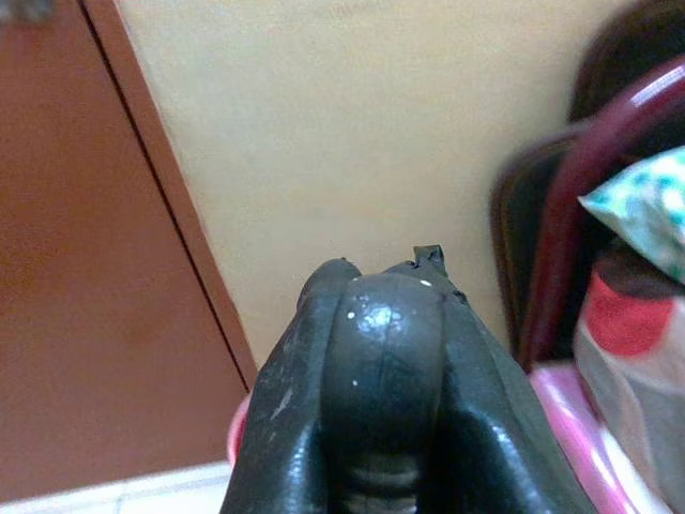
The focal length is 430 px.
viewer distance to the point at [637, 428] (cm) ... 49.5
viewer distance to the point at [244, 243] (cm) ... 66.5
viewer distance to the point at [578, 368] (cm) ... 61.2
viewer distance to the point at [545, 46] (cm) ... 53.7
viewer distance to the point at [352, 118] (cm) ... 56.7
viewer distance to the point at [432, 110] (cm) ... 56.9
